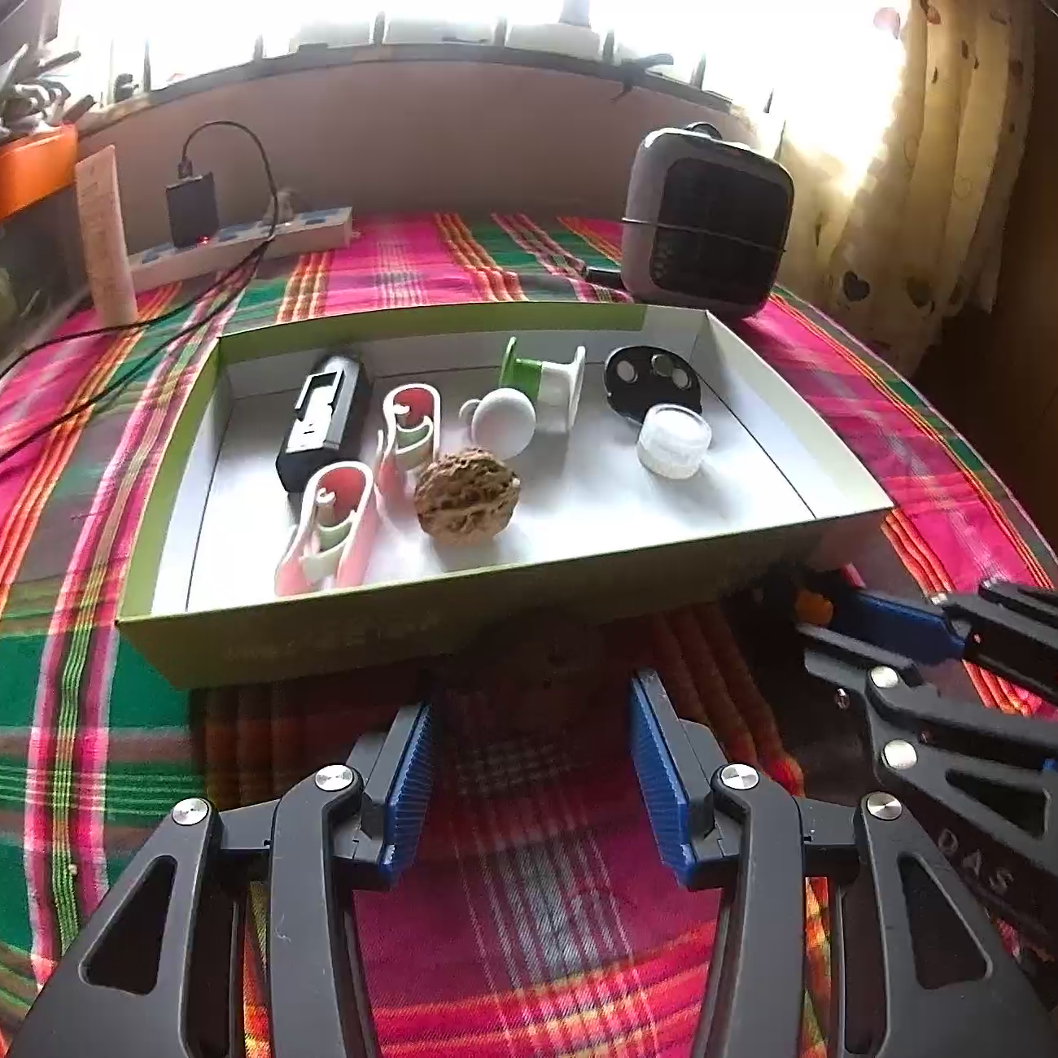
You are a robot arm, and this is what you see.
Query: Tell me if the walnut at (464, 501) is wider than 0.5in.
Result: yes
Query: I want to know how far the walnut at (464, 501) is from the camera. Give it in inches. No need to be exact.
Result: approx. 5in
